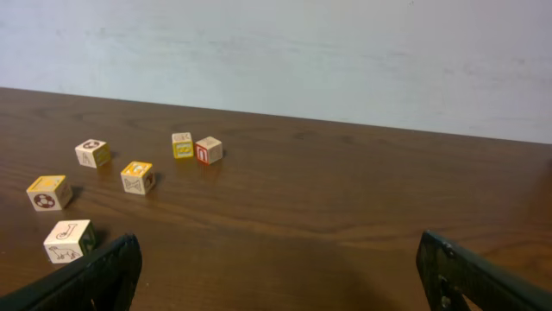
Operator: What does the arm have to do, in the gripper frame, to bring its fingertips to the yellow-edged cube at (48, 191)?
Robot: Shift 10 inches to the left, 4 inches down and 8 inches forward.
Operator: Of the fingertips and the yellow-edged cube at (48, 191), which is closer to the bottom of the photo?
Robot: The fingertips are closer to the bottom edge than the yellow-edged cube at (48, 191).
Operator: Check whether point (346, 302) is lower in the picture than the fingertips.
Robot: Yes.
